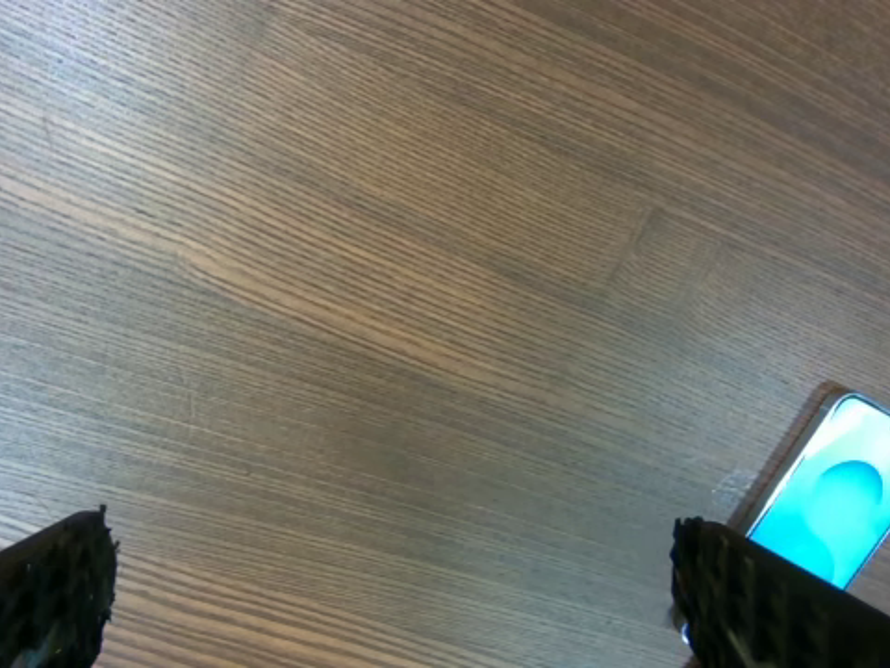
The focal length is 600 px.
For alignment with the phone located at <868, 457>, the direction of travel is right.
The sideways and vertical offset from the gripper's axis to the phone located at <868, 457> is 22.1 cm right and 10.4 cm down.
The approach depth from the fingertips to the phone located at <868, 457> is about 15.9 cm.
